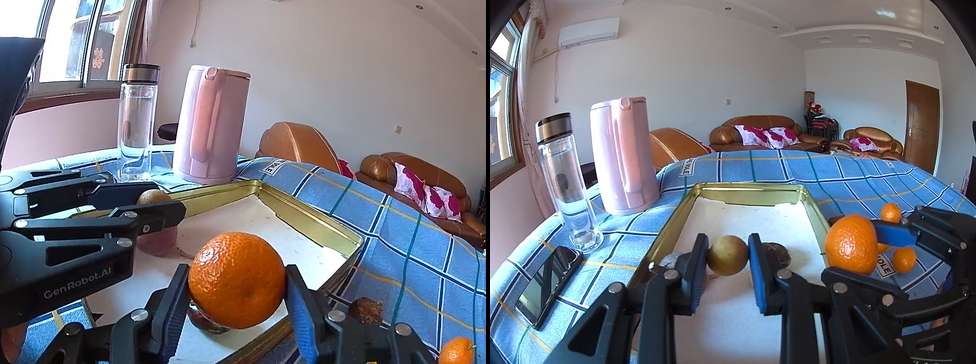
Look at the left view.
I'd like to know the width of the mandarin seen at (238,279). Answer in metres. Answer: ~0.045 m
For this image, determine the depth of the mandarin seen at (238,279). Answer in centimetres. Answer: ~9.5 cm
